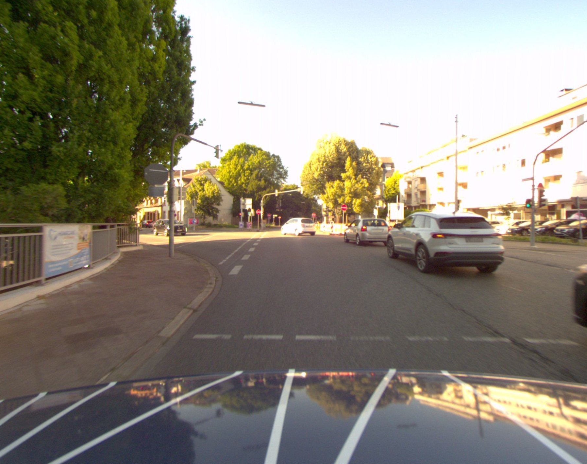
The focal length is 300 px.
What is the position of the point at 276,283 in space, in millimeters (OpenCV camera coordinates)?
(-437, 1301, 7574)

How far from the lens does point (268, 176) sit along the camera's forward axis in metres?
73.8

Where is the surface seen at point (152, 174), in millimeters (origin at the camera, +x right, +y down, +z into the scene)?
(-5678, -2307, 11886)

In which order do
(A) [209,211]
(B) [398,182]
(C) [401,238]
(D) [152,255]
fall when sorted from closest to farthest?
(C) [401,238], (D) [152,255], (A) [209,211], (B) [398,182]

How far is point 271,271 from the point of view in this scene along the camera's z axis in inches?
370

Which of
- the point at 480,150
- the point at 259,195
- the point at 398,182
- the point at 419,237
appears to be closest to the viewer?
the point at 419,237

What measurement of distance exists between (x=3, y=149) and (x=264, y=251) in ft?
32.8

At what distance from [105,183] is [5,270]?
5972 mm

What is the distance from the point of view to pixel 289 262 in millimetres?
11238

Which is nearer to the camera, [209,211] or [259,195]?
[209,211]

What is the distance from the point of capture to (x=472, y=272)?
6.80 meters

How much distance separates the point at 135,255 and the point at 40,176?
5296mm

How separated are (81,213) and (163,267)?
3141 millimetres

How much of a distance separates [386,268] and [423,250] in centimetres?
248

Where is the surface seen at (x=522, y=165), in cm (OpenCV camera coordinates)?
(2707, -785, 3499)

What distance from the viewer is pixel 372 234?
1445cm

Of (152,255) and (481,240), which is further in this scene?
(152,255)

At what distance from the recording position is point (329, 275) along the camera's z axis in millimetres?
8908

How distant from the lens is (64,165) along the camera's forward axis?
8928mm

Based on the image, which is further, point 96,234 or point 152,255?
point 152,255

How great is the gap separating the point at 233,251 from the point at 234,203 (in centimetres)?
5003

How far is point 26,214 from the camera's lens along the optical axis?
6462mm

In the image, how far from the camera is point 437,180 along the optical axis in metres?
53.6
